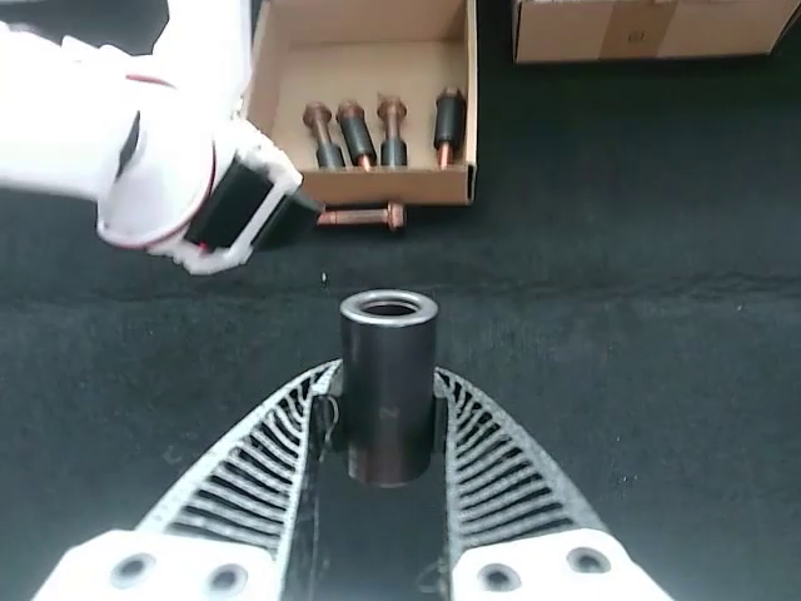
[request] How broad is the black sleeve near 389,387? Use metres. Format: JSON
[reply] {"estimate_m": 0.019}
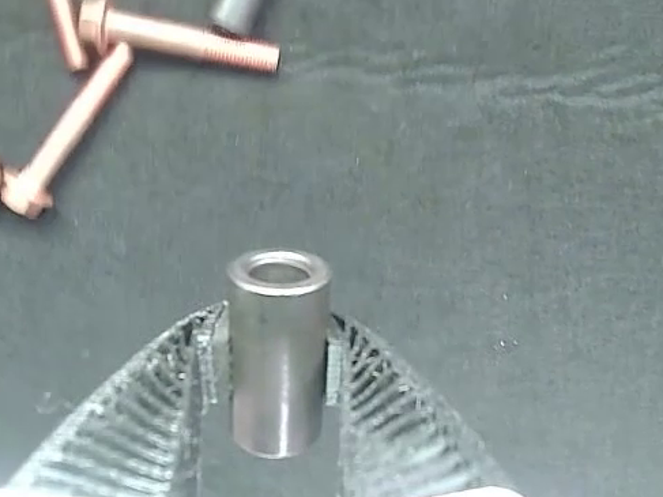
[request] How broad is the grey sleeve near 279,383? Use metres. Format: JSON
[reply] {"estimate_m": 0.018}
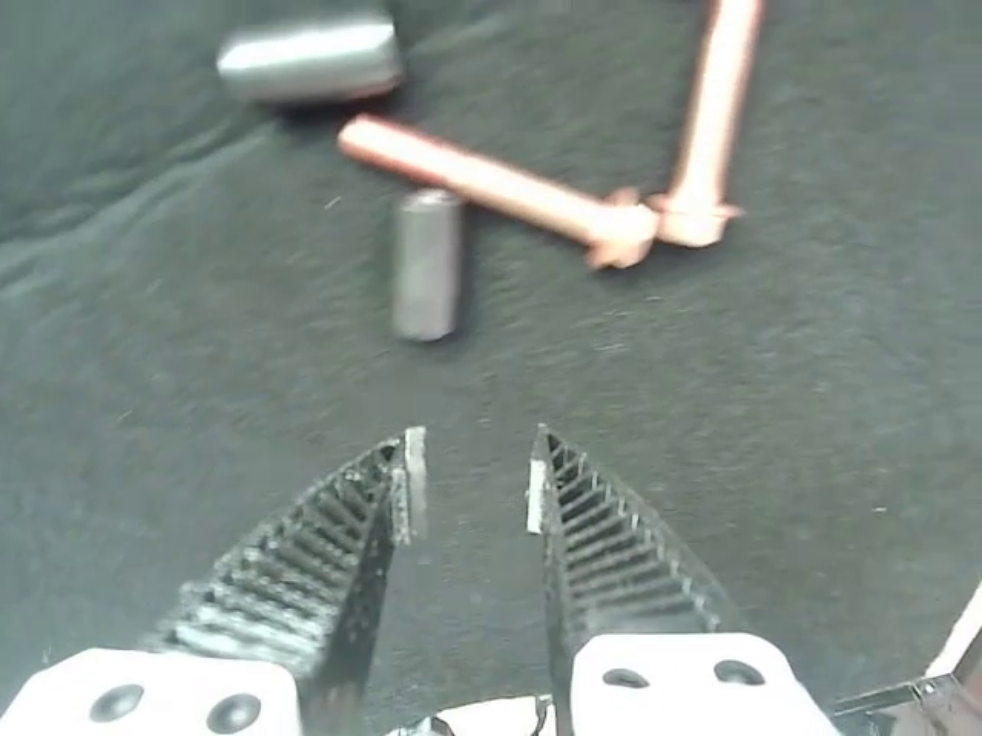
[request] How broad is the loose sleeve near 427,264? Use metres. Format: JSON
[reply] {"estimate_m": 0.017}
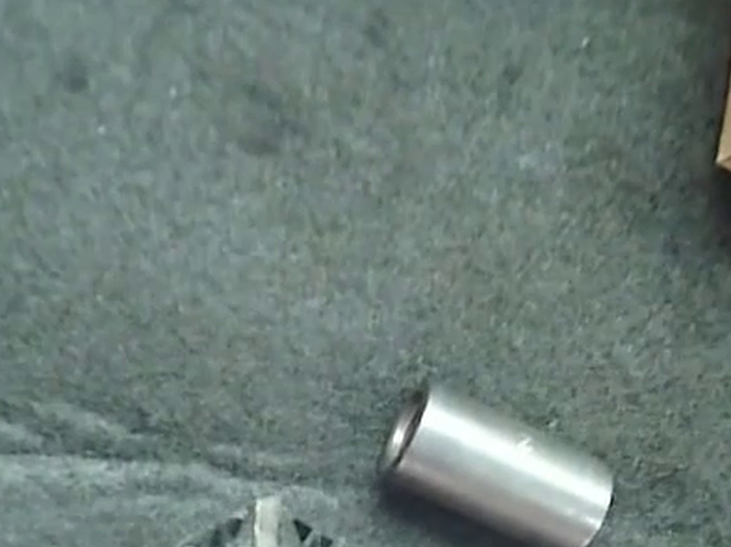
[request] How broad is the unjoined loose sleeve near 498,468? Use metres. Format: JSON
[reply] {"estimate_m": 0.017}
